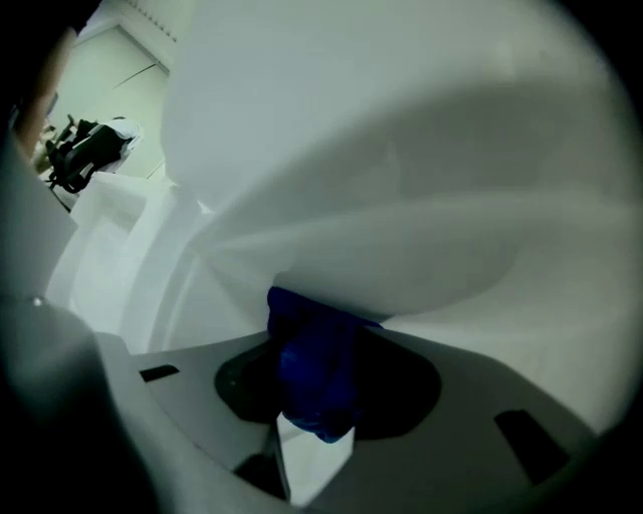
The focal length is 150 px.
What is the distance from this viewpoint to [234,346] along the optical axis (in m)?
0.059

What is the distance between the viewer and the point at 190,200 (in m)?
0.079

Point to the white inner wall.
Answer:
[402,200]

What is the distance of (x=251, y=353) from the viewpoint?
5.7 cm

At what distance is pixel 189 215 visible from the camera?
0.080 meters

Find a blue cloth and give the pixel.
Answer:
(315,377)
